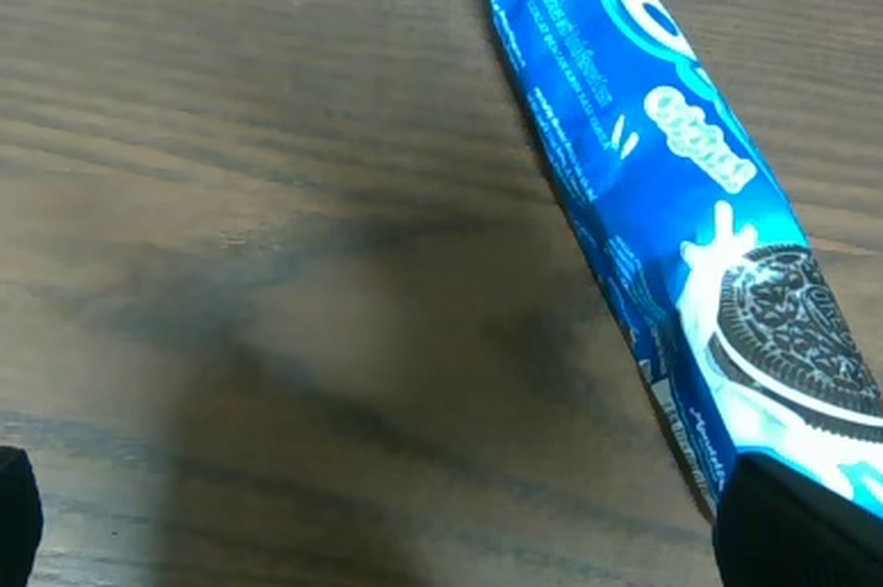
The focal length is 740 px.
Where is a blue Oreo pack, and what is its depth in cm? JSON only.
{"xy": [763, 387], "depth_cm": 15.5}
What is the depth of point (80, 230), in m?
0.204
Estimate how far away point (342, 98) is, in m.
0.221
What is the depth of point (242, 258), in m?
0.203
